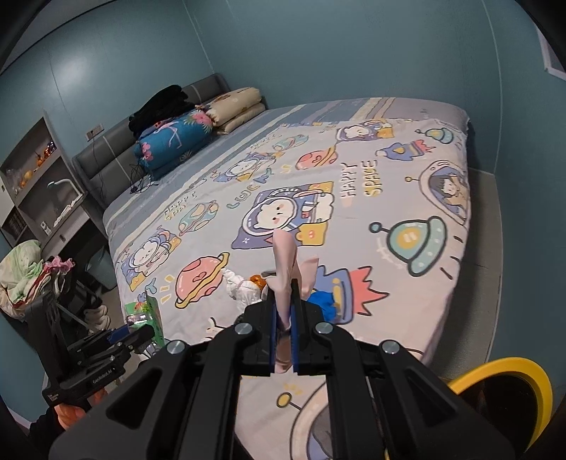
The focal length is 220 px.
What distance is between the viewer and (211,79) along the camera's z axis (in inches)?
75.81

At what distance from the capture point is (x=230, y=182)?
2.786ft

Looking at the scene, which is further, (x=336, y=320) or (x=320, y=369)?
(x=336, y=320)

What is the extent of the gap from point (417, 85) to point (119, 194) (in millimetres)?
2519

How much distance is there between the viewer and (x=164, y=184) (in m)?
1.267

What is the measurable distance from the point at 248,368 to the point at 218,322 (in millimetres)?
368

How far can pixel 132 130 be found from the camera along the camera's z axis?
4.248ft

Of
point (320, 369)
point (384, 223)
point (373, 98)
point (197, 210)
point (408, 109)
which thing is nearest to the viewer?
point (320, 369)

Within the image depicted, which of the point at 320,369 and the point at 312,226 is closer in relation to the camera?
the point at 320,369

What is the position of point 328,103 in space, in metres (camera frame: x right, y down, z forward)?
(0.344, -0.949, 1.413)

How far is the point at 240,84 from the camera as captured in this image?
6.346 feet

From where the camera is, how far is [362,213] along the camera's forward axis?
0.478 metres

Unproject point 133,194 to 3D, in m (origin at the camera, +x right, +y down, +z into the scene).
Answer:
(-1.201, -0.289, 1.427)

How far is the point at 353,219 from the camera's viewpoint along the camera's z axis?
18.82 inches

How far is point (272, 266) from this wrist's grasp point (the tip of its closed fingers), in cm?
33.5

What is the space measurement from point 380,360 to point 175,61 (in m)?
2.715

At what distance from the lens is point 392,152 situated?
62.4cm

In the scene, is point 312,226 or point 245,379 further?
point 312,226

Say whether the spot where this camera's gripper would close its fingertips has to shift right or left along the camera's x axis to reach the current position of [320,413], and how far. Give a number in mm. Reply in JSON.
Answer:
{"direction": "right", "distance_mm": 50}

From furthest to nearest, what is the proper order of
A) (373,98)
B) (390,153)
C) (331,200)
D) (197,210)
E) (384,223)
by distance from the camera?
1. (373,98)
2. (197,210)
3. (390,153)
4. (331,200)
5. (384,223)

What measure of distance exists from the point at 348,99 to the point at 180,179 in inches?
52.05

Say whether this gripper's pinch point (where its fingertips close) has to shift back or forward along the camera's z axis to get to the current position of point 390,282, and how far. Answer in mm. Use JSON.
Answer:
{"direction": "forward", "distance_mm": 207}

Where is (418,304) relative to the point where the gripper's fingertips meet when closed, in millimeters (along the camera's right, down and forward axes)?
(219, 84, 159)

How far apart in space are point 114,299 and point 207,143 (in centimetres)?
148.7

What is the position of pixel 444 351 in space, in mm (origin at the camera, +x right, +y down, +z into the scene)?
(283, 213, 255)

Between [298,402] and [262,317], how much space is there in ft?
0.849

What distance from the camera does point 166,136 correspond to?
1285 mm
